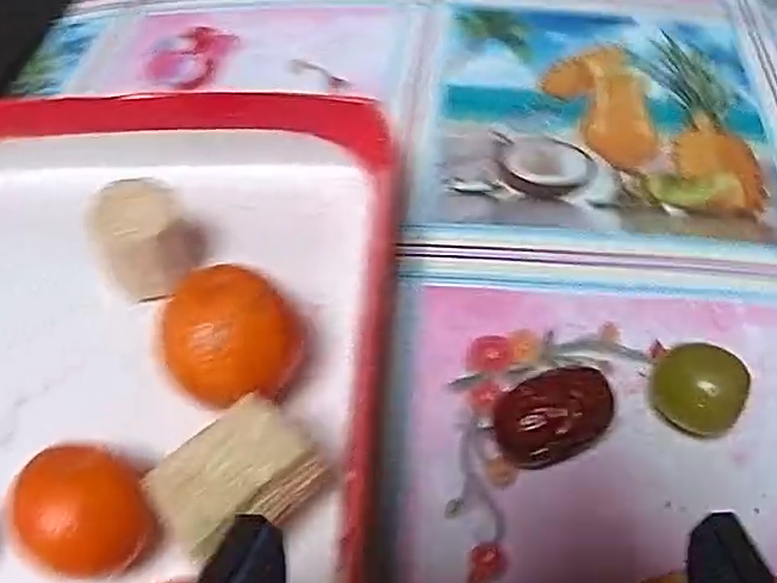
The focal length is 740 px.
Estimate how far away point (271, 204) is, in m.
0.23
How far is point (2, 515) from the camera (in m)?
0.16
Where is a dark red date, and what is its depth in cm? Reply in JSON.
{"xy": [554, 419], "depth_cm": 17.7}
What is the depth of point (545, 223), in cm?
23.2
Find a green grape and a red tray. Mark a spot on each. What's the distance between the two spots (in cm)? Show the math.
Green grape: pixel (701, 389), depth ≈ 17.9 cm
Red tray: pixel (379, 221), depth ≈ 19.4 cm
Difference across the image ≈ 9.4 cm
Depth difference = 19.4 − 17.9 = 1.5 cm
Straight-line distance = √(difference across the image² + depth difference²) = √(9.4² + 1.5²) = 9.5 cm
